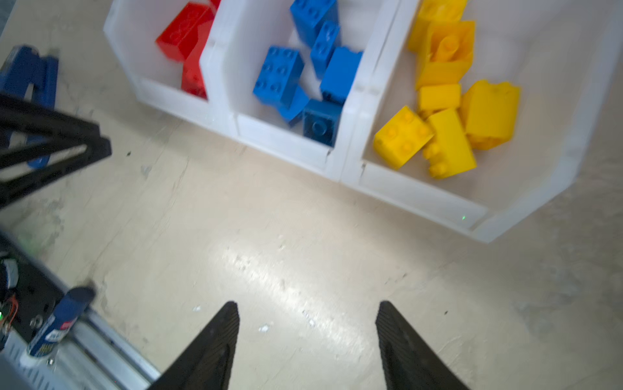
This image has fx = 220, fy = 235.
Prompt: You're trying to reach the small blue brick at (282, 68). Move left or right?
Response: left

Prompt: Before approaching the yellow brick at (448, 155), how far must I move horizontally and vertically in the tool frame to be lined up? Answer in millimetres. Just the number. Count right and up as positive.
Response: [112, 34]

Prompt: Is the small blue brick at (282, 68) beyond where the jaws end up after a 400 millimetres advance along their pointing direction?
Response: No

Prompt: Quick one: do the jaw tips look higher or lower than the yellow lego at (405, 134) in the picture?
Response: Lower

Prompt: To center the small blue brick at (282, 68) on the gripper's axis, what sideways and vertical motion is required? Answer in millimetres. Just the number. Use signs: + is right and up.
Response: [-20, 91]

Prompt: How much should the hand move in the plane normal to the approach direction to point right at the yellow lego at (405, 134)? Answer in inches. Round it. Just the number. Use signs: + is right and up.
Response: [3, 2]

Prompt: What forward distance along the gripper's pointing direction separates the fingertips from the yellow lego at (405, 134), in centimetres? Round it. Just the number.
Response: 11

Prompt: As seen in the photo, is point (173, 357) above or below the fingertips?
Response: Below

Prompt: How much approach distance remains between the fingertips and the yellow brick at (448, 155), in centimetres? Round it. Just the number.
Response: 10

